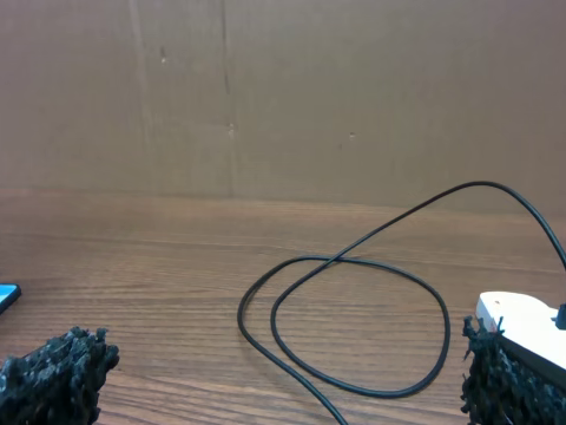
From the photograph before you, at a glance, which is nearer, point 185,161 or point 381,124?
point 381,124

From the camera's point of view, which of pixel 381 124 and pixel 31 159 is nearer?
pixel 381 124

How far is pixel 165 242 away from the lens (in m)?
0.523

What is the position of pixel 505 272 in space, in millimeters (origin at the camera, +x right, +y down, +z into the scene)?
(262, 70, 444)

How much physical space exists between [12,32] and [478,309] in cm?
76.1

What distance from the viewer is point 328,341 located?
350 mm

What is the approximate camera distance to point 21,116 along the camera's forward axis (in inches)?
25.99

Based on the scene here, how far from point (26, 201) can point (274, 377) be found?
574 millimetres

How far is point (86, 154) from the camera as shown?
670 millimetres

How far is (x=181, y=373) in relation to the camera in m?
0.322

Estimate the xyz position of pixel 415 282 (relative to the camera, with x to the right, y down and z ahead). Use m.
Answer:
(0.150, 0.079, 0.428)

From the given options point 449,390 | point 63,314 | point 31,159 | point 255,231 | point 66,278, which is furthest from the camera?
point 31,159

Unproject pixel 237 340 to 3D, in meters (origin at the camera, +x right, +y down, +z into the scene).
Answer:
(-0.042, 0.118, 0.355)

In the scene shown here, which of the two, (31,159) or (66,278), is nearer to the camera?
(66,278)

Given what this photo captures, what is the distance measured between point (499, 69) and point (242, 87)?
1.203 feet

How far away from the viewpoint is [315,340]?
13.87 inches

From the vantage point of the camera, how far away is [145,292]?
0.423 metres

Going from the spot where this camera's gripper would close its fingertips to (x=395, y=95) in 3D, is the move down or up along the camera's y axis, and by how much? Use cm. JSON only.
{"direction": "up", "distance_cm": 20.6}

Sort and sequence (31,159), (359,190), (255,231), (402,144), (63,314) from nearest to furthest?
(63,314) → (255,231) → (402,144) → (359,190) → (31,159)

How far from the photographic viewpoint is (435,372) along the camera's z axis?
31.3cm

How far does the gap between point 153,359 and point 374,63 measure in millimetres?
467

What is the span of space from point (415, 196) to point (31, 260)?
55.1 cm

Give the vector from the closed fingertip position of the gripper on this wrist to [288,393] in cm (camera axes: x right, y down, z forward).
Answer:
(0.3, 10.8, 20.7)

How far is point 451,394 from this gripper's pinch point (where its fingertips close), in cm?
26.3

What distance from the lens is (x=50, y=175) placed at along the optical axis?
69.7 centimetres

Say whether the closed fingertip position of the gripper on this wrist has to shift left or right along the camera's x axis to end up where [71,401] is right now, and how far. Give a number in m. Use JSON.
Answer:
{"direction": "left", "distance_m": 0.048}

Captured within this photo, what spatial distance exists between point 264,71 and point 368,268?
327 millimetres
